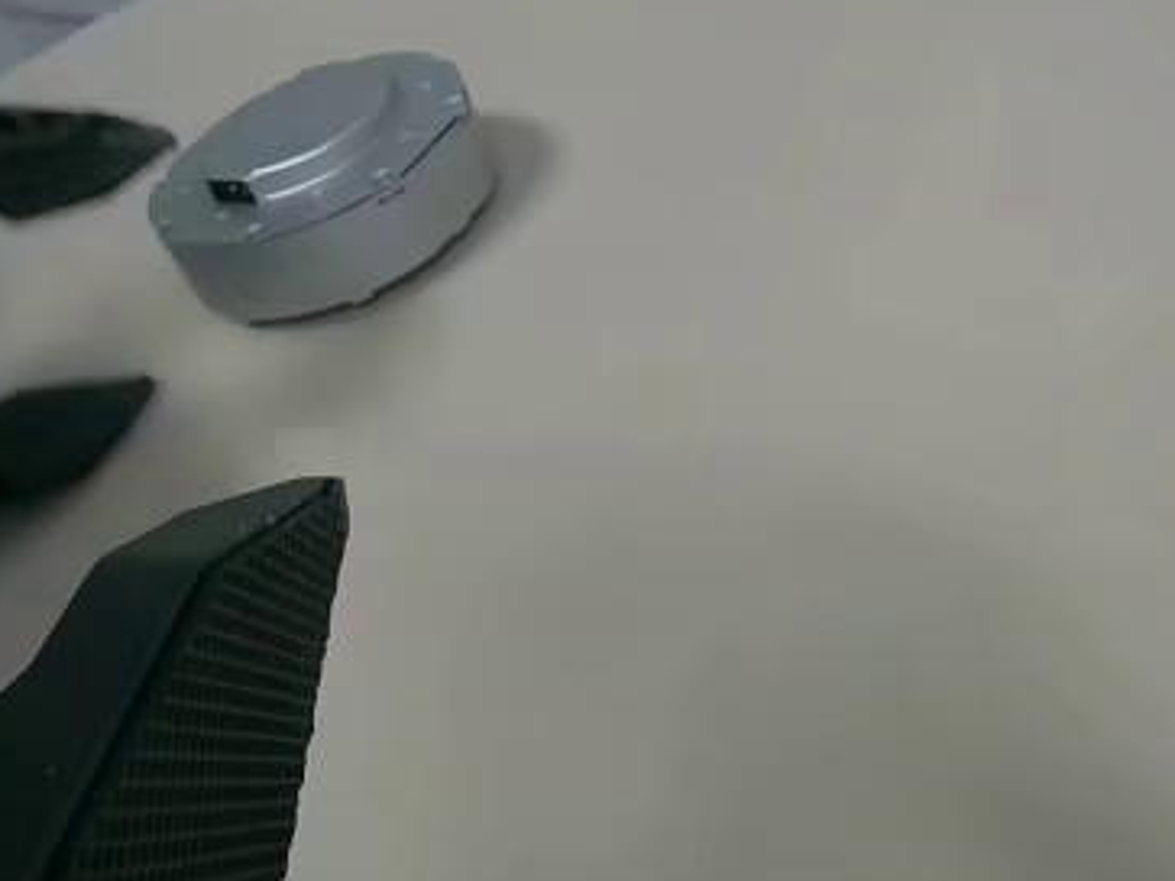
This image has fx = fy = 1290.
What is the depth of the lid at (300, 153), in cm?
34.8
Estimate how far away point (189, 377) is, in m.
0.349
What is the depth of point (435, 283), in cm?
34.3
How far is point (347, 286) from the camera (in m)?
0.338
